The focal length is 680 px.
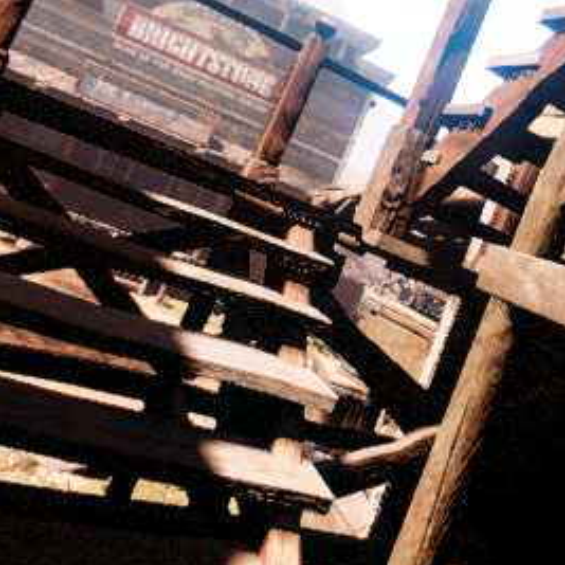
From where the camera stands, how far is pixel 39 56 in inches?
751

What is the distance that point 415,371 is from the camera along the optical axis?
6.92m

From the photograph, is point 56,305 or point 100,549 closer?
point 100,549

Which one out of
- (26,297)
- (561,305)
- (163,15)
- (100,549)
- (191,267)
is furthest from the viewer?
(163,15)

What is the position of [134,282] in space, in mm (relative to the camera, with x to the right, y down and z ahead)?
(-3384, -157, 17172)

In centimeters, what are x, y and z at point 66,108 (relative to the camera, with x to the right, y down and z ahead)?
(-78, -66, 260)

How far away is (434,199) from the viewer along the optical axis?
302cm

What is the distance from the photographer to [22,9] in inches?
148

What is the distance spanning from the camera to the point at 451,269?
3.16 meters

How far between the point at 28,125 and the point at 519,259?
24.5m

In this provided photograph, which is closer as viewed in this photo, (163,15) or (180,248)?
(180,248)

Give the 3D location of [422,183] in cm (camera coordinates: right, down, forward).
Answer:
(65, -46, 304)

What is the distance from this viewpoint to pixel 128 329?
7.39 ft

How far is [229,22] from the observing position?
63.6 feet

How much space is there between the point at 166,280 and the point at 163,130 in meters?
16.1

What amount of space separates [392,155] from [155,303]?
13.8m

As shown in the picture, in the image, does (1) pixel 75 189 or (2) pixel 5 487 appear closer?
(2) pixel 5 487

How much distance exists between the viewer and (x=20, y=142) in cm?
240

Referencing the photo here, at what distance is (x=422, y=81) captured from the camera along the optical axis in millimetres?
3052

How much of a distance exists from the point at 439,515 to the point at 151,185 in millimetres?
18746

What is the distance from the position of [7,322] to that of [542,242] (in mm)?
1537

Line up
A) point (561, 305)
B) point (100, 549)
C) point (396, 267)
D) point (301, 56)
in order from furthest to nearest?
point (301, 56) → point (396, 267) → point (100, 549) → point (561, 305)

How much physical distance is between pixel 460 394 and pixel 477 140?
116 centimetres
